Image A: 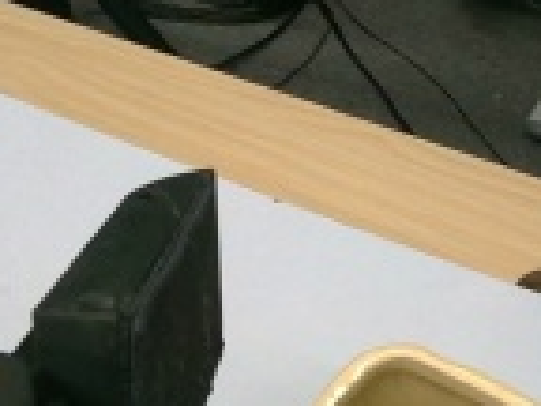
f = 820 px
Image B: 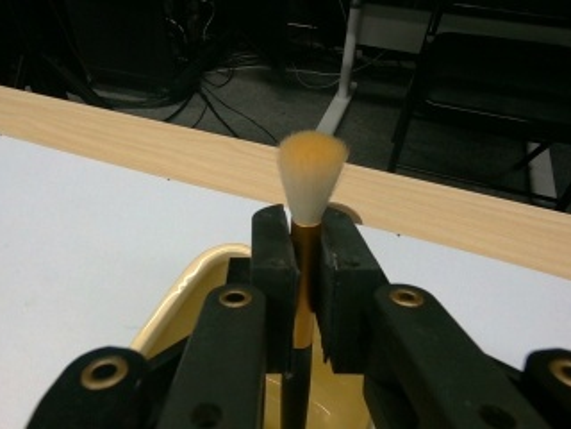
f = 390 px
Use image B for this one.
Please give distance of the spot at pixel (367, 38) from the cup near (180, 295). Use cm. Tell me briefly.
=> Just about 153.8 cm.
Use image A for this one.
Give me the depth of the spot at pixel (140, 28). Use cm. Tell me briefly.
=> That's 161.1 cm.
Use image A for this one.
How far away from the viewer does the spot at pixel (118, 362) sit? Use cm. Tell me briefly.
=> It's roughly 7.1 cm from the lens.
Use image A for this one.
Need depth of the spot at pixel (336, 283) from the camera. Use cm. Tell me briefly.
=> The spot at pixel (336, 283) sits about 37.5 cm away.
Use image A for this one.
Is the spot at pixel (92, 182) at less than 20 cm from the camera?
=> No
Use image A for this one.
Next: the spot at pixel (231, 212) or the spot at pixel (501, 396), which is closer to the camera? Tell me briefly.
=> Pretty sure it's the spot at pixel (501, 396).
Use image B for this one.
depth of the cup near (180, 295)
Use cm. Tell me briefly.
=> Depth: 13.6 cm.
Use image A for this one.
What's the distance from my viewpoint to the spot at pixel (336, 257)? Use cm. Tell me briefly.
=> Roughly 38.6 cm.
